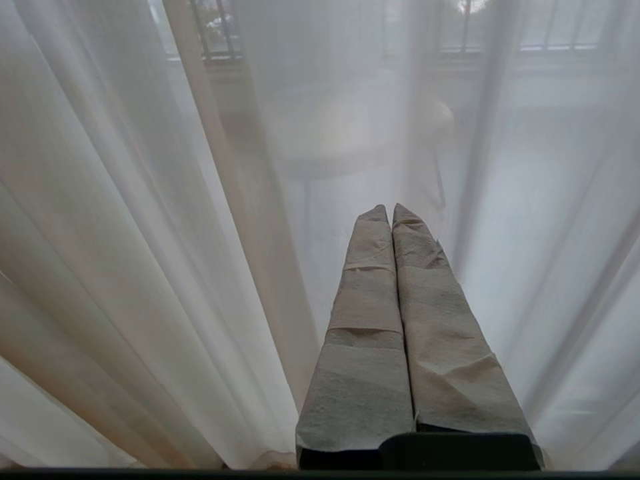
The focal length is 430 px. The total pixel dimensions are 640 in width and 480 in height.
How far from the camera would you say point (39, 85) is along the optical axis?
1.277ft

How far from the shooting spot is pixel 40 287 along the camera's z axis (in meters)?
0.501

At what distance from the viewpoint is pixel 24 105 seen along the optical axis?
1.292 feet

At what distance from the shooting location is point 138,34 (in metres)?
0.376

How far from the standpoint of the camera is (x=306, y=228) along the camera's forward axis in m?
0.476

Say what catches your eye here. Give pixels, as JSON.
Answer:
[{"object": "sheers", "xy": [125, 233]}]

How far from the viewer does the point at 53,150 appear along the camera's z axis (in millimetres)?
423
